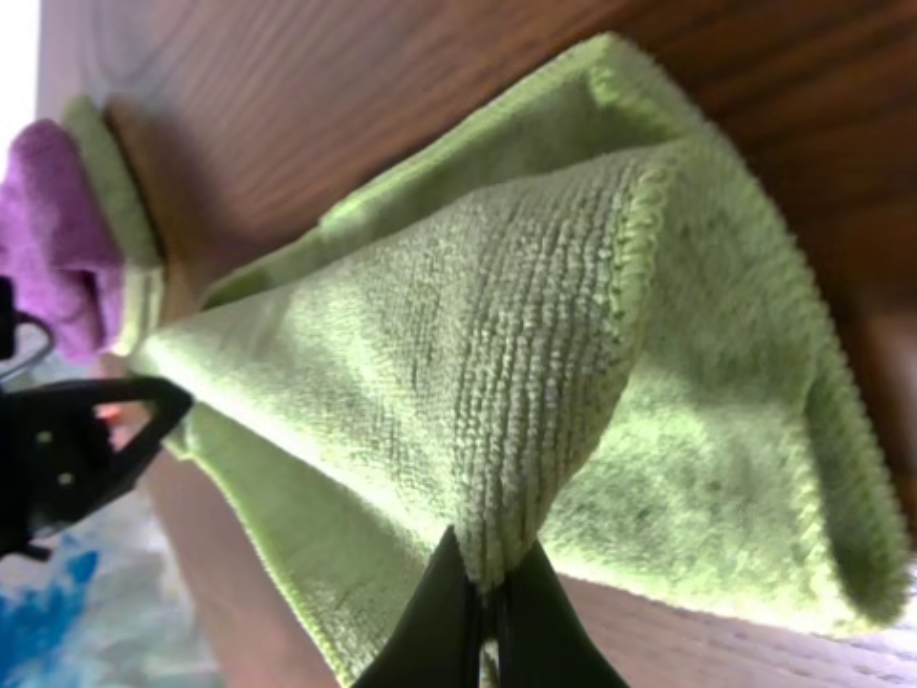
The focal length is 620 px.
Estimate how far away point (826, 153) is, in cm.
8.9
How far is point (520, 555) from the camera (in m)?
0.076
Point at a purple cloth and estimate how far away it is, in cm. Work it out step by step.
Position in the image: (44, 241)
Edge pixels: (8, 165), (89, 359)
Apparent span = √((89 − 8)² + (359 − 165)²) = 210 px
Real span ≈ 14.1 cm
Depth = focal length × real span / apparent span = 620 × 14.1 / 210 = 41.6 cm
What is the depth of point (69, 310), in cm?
41.4
